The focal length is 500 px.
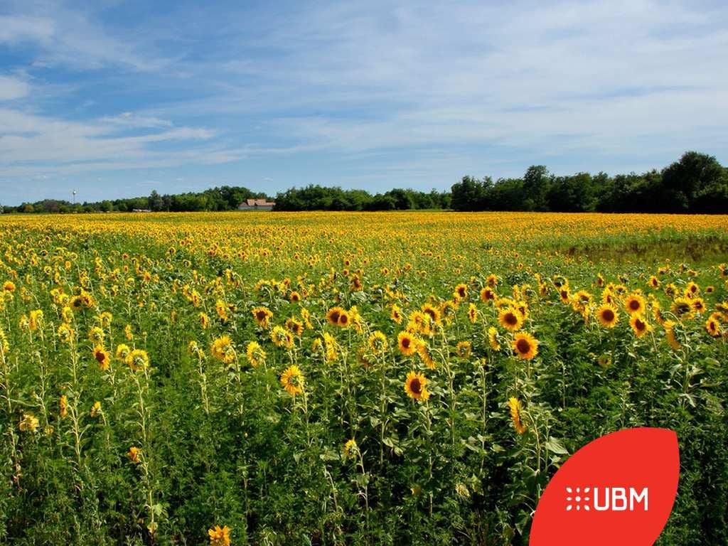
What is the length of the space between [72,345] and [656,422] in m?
4.47

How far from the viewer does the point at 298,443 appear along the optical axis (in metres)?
3.02

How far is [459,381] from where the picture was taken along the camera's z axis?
4059 millimetres

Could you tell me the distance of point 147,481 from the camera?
288cm

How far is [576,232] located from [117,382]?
2644 centimetres

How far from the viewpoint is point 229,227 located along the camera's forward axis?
1075 inches

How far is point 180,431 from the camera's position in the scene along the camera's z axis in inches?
128

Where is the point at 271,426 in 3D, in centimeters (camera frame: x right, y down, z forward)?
(-59, 97, 317)

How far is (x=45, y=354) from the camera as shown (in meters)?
4.62

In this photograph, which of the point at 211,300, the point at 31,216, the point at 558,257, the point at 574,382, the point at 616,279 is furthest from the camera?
the point at 31,216

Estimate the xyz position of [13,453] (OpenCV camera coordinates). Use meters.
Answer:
(-2.43, 1.25, 3.45)

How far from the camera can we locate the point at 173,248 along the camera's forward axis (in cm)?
1282

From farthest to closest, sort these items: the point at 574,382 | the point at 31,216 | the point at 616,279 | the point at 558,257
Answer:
the point at 31,216
the point at 558,257
the point at 616,279
the point at 574,382

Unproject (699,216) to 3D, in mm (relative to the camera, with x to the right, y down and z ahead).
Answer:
(25551, -4299, 38000)

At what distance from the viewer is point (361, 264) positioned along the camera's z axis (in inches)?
423

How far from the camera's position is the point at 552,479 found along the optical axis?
2.85 m

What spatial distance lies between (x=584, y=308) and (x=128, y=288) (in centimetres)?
653

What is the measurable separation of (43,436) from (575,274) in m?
11.2

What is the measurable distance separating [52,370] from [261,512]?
270 cm

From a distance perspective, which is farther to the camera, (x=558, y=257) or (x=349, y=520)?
(x=558, y=257)

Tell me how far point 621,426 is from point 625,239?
23.1 meters
